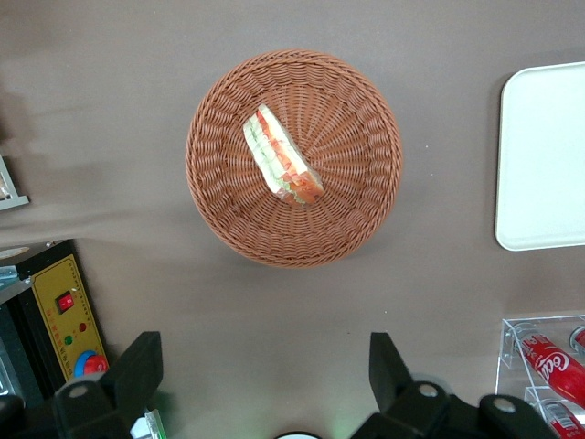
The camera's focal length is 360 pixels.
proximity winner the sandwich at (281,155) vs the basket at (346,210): The sandwich
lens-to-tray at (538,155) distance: 514 millimetres
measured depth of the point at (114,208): 558 millimetres
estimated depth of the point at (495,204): 537 millimetres
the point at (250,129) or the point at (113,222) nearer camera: The point at (250,129)
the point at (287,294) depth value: 589 millimetres
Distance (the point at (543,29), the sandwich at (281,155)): 394 millimetres
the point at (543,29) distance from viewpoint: 472 millimetres
